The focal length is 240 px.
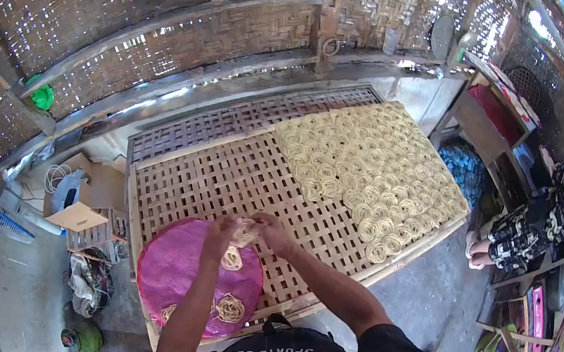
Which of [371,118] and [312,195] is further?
[371,118]

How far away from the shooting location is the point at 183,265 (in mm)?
572

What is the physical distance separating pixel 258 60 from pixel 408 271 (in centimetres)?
144.3

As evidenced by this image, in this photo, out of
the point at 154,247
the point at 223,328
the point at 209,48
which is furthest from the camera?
the point at 209,48

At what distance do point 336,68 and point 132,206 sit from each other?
1.070m

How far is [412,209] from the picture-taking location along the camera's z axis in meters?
0.712

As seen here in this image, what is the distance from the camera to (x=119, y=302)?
1.026 m

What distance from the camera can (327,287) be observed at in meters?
0.409

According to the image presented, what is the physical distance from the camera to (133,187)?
0.684 meters

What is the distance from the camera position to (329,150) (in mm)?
815

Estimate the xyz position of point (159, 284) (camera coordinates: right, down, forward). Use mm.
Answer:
(-334, 301, 534)

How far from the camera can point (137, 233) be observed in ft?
1.999

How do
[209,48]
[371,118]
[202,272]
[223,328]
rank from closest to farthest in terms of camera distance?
[202,272]
[223,328]
[209,48]
[371,118]

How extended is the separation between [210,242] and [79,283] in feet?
4.050

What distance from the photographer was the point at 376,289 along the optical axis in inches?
47.05

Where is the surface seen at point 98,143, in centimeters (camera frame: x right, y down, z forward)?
(-81.6, -16.5, 80.9)

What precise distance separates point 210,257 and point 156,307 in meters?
0.270

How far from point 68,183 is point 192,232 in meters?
0.711

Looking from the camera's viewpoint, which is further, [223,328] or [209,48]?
[209,48]

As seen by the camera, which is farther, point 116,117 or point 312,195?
point 116,117

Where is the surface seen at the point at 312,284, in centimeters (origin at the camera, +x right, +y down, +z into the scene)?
(6.7, 22.2, 44.6)

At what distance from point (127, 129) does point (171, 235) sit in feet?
1.941

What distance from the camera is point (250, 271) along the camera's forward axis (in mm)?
588
